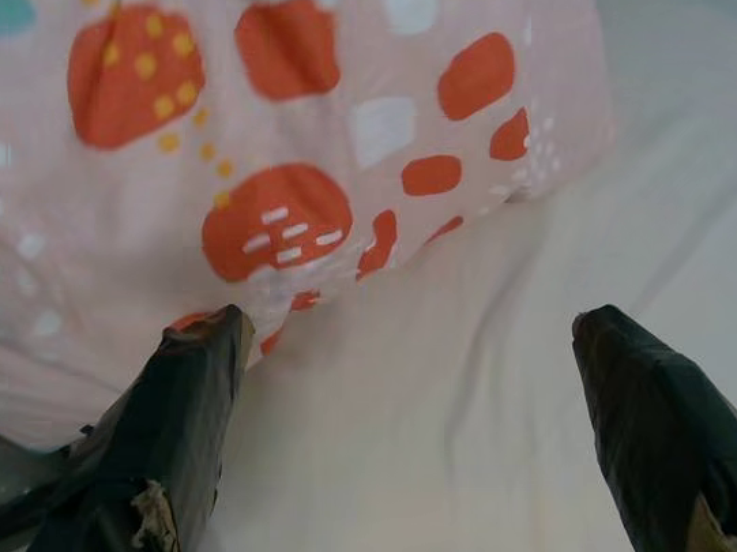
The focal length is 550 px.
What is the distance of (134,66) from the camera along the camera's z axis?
0.241m

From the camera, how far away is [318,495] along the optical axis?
16.14 inches

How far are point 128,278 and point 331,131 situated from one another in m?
0.132

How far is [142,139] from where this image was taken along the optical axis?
0.255 m

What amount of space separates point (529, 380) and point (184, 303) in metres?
0.277

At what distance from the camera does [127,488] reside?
0.199ft

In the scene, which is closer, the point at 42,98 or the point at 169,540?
the point at 169,540

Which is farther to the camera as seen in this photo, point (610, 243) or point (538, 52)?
point (610, 243)

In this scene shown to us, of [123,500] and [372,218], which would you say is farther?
[372,218]

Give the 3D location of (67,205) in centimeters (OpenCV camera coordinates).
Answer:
(-13.8, -3.2, 25.4)

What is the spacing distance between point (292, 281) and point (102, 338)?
0.367ft

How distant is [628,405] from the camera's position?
86 millimetres

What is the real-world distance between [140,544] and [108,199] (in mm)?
228

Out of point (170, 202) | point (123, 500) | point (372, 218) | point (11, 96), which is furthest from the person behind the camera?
point (372, 218)

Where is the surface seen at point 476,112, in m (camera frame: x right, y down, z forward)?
(0.070, -0.107, 0.368)

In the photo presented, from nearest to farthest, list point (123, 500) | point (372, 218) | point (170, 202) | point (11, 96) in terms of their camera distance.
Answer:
point (123, 500)
point (11, 96)
point (170, 202)
point (372, 218)

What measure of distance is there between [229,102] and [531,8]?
224 millimetres

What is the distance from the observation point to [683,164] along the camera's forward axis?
21.31 inches

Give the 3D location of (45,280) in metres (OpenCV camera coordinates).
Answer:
(-0.154, 0.002, 0.264)

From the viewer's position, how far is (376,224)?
370 millimetres

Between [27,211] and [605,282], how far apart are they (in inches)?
17.28

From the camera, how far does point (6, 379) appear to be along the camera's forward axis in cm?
27.3

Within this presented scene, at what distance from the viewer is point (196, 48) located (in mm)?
250
